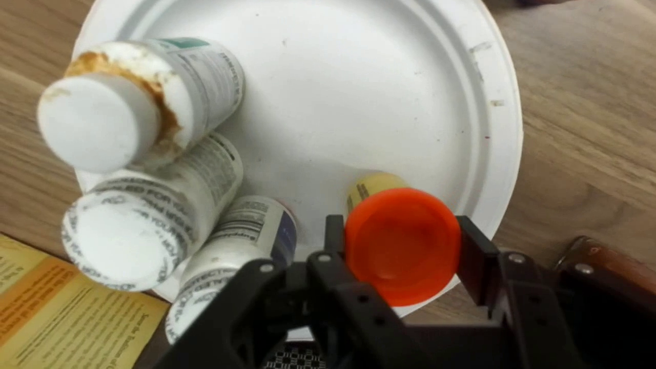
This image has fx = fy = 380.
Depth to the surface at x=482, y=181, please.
18.7 cm

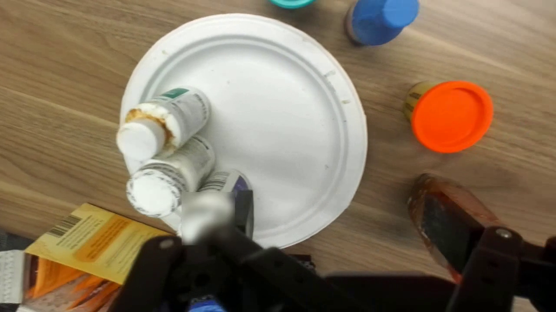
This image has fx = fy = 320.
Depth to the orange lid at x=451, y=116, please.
21.2 cm

